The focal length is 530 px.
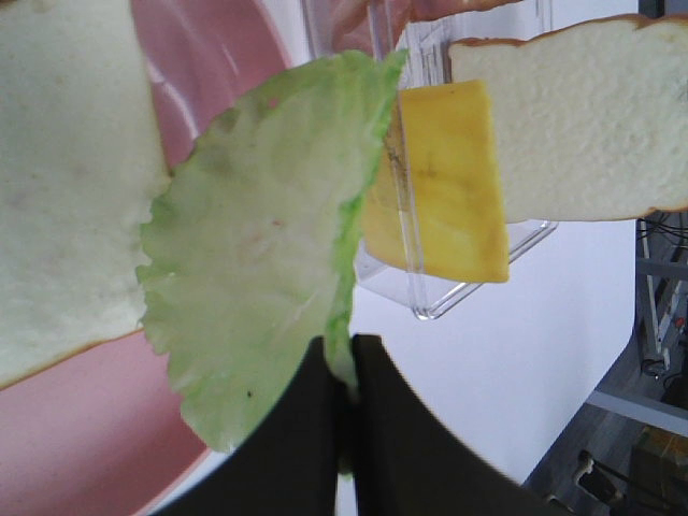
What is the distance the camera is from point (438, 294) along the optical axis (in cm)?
23.6

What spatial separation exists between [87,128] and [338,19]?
0.114m

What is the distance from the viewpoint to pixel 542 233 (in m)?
0.306

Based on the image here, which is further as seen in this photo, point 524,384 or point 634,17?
point 524,384

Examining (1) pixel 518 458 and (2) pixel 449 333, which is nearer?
(2) pixel 449 333

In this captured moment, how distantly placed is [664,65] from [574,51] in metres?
0.040

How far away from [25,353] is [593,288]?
46.6cm

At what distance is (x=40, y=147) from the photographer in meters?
0.151

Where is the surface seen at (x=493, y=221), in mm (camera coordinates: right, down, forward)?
(58, -5, 203)

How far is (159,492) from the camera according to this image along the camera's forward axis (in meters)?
0.183

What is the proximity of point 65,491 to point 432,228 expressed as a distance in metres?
0.162

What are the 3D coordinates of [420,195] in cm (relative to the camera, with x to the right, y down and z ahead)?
(3.3, -1.6, 21.9)

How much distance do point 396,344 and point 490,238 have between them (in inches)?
4.79

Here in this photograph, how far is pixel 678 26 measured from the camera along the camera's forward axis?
238 millimetres

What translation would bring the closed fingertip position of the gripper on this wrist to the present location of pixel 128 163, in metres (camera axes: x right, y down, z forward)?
(-0.068, -0.054, 0.050)

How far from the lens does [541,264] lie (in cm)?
41.6

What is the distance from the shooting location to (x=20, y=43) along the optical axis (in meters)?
0.145

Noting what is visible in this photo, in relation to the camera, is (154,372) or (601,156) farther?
(601,156)

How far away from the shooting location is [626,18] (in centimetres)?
24.7

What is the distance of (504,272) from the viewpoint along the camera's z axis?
0.689 feet

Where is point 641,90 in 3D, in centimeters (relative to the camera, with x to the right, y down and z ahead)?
(14.1, -6.8, 25.2)

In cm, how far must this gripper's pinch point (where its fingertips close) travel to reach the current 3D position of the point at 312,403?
3.4

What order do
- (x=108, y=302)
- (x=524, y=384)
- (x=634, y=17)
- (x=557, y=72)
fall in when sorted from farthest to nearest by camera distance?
1. (x=524, y=384)
2. (x=557, y=72)
3. (x=634, y=17)
4. (x=108, y=302)

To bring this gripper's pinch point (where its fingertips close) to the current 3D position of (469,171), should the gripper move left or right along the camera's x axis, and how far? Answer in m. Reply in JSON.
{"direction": "right", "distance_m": 0.048}

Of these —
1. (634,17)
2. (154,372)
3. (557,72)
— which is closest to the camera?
(154,372)

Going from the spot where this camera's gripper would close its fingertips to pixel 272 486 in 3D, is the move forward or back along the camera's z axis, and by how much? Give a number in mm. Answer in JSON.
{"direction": "back", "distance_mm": 56}

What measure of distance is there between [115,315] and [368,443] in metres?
0.117
